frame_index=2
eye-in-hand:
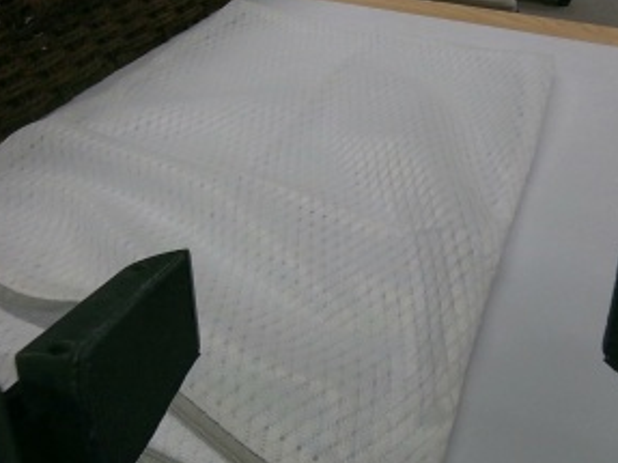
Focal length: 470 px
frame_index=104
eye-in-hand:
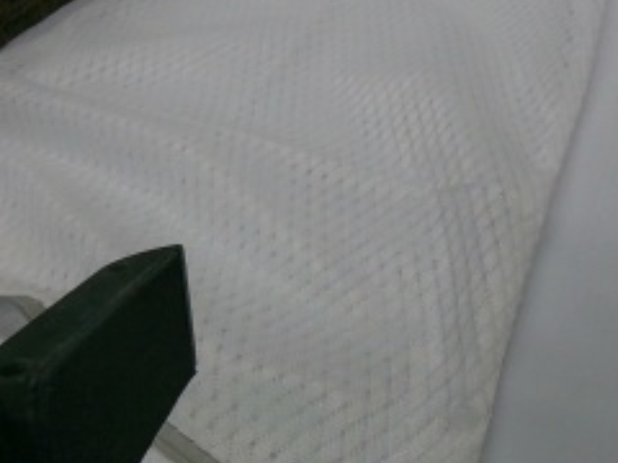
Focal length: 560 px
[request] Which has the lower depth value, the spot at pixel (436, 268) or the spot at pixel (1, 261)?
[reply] Pretty sure it's the spot at pixel (436, 268).
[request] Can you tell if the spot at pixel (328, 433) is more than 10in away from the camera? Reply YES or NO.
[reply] NO.
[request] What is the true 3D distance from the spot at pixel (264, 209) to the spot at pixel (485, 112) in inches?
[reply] My estimate is 4.0in.
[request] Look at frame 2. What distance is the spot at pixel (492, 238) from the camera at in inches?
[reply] 8.2in from the camera.
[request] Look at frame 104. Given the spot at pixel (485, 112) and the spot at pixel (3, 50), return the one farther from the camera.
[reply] The spot at pixel (3, 50), I'd say.
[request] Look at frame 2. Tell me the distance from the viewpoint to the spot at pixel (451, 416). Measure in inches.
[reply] Somewhere near 6.2in.
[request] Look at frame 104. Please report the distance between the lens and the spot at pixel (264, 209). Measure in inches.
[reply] About 8.3in.
